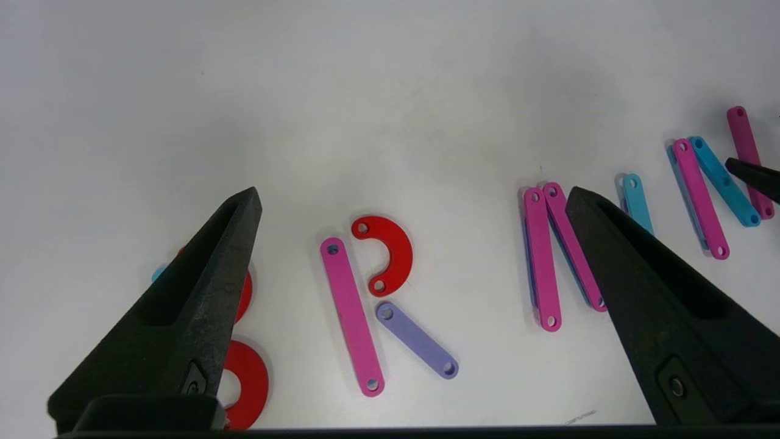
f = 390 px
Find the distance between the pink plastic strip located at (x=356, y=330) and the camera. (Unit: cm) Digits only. 31.4
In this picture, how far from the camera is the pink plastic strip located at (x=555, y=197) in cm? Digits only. 36.5
